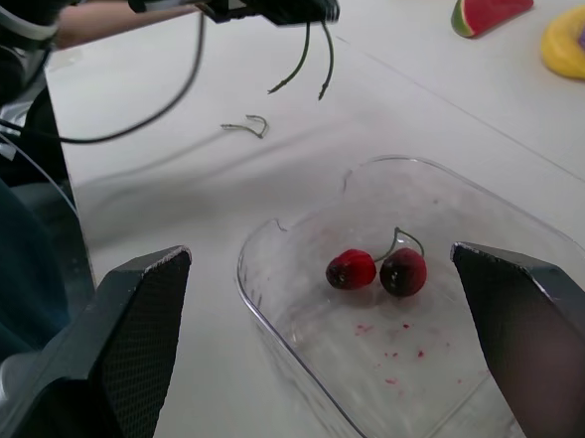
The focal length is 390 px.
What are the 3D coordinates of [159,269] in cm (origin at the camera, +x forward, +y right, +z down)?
(8.0, -2.7, 1.0)

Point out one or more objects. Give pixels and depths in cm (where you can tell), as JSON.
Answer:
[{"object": "joined stem", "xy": [396, 233], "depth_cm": 29.0}, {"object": "bare green stem", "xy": [304, 56]}]

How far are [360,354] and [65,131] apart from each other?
415mm

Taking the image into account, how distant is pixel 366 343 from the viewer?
247mm

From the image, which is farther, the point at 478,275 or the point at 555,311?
the point at 478,275

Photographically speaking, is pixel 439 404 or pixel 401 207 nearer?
pixel 439 404

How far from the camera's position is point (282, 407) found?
225 mm

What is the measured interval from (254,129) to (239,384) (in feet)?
0.88

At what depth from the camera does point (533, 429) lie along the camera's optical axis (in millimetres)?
69

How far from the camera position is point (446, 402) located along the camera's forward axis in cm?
21.8

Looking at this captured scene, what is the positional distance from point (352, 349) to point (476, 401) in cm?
7.5

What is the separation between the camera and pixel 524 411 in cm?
7.2

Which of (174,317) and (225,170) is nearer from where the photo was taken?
(174,317)

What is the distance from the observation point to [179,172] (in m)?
0.38

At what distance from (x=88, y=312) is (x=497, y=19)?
2.062 feet

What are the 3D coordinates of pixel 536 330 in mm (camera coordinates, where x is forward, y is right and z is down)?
(68, 43, 20)

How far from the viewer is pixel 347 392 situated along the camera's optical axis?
22.7 centimetres

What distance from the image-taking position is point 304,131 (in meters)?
0.41
